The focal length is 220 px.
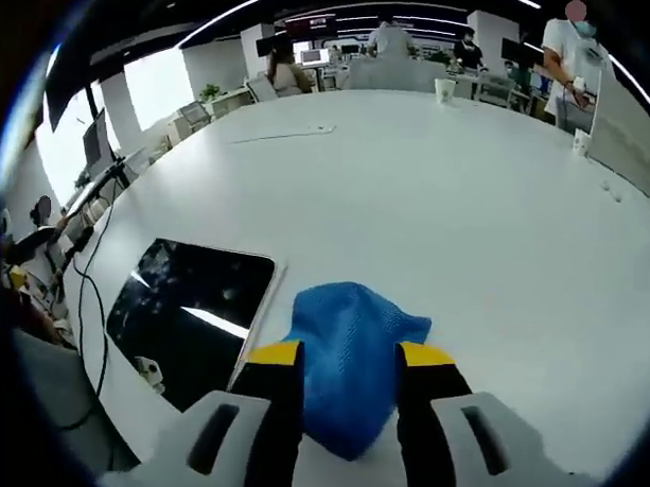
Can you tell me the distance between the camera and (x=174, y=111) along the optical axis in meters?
3.30

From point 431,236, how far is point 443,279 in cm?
4.9

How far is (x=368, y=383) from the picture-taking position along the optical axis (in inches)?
4.02

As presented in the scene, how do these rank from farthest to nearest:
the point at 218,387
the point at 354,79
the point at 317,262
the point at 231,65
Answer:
the point at 231,65, the point at 354,79, the point at 317,262, the point at 218,387

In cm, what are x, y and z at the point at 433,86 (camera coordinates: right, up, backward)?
(46.7, 70.2, -72.1)

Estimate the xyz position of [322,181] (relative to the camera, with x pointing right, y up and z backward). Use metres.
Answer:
(-0.003, 0.079, -0.281)

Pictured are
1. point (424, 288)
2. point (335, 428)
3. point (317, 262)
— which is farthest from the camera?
point (317, 262)

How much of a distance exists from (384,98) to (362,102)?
105mm

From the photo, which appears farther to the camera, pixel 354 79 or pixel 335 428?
pixel 354 79

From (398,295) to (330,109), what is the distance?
599 mm

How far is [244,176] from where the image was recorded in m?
0.34

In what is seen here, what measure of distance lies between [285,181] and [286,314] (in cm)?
19.7

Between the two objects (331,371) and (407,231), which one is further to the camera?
(407,231)

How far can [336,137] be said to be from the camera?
15.49 inches

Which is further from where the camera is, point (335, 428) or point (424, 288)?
point (424, 288)

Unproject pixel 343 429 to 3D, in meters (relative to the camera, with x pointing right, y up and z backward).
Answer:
(0.008, -0.097, -0.086)

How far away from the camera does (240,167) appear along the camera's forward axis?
37.0cm

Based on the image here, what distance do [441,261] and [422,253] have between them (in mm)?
19

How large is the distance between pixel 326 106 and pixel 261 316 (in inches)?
26.58

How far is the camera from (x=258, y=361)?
3.21 inches

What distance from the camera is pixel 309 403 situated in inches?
3.91

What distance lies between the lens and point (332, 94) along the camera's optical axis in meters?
0.78

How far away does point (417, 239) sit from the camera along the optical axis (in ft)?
0.63
